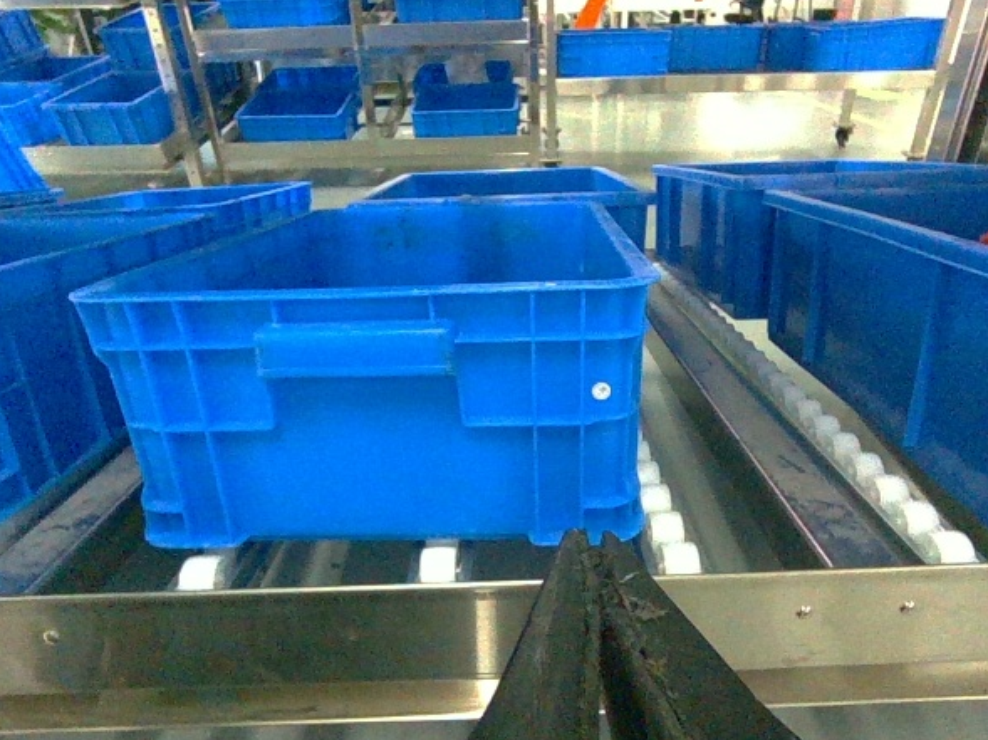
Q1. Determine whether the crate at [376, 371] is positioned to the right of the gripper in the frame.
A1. Nope

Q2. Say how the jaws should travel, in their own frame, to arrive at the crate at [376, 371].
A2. Left: 85 mm, down: 88 mm, forward: 231 mm

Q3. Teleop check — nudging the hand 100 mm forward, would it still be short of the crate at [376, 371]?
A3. Yep

